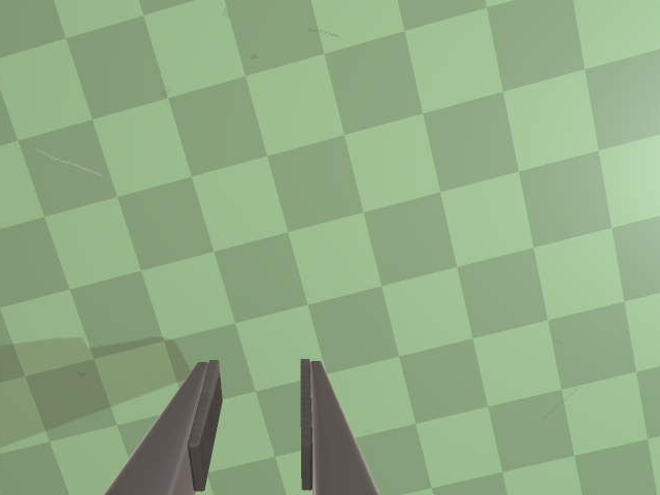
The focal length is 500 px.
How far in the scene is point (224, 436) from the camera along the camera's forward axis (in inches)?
4.46

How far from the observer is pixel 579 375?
114 mm

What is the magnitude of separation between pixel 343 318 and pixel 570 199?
0.05 m

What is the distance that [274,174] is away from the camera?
104 millimetres

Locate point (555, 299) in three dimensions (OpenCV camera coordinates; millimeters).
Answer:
(49, 11, 111)

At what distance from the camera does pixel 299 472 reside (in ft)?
0.38

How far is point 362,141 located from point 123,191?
0.169ft

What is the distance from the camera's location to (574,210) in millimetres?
108

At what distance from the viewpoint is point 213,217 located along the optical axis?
105mm

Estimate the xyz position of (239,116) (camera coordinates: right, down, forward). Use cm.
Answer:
(-1.9, -2.7, 10.2)

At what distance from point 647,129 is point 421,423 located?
0.08 meters

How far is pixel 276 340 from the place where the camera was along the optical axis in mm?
110

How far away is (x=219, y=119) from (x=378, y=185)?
0.118ft

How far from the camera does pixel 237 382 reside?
111 mm

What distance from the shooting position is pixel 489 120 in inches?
4.11

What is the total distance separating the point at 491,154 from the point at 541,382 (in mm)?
52

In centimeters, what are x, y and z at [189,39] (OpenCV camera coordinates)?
(-2.9, -4.2, 9.9)

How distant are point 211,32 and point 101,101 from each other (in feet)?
0.09
